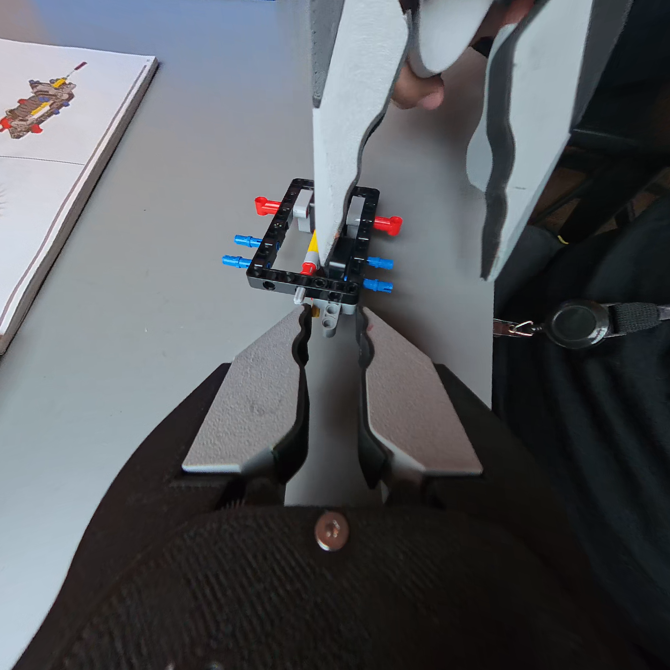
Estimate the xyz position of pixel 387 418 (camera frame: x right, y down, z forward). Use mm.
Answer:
(14, 22, 75)

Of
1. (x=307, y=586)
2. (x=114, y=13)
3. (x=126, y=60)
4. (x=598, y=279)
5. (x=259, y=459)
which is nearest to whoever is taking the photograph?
(x=307, y=586)

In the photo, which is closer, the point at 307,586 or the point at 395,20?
the point at 307,586

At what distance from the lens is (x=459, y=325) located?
17.3cm

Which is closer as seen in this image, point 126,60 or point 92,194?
point 92,194

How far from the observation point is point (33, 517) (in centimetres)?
13.2

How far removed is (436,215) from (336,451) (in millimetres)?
172

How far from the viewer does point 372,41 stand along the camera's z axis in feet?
0.33

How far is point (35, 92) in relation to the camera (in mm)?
227

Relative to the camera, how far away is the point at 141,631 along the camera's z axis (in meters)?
0.04

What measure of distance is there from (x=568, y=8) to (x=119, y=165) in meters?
0.27

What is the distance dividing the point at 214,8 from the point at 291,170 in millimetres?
235

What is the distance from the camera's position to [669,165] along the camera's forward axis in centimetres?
26.9

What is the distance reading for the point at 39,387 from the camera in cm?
15.3

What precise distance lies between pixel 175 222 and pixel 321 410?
161 mm

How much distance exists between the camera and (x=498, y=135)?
11.9 cm

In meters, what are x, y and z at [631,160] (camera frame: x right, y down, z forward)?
(0.310, -0.183, 0.294)

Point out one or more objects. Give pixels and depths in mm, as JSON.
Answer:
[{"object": "grey beam", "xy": [330, 320], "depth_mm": 134}, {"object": "badge reel", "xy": [572, 322], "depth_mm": 175}, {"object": "open instruction booklet", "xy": [72, 145], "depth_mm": 207}]
